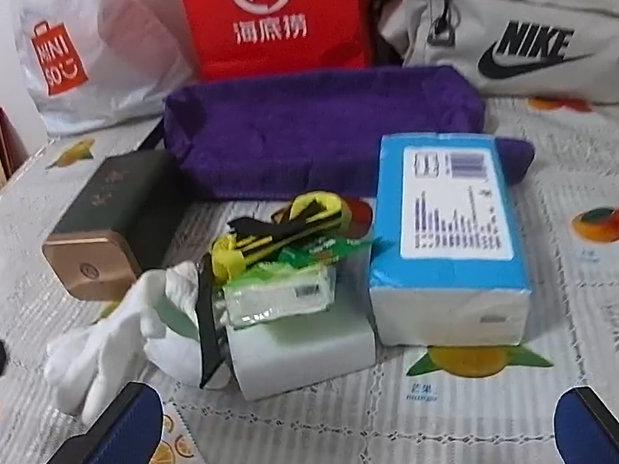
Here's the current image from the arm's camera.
Question: Would you need to subtract from the white plastic bag @ (x=100, y=60)'s x-coordinate to reach the centre's x?
1) yes
2) no
Answer: 2

Question: Does the white pack @ (x=522, y=25) miss out on being the less distant of it and the blue tissue pack @ (x=447, y=267) from the lens?
1) yes
2) no
Answer: 1

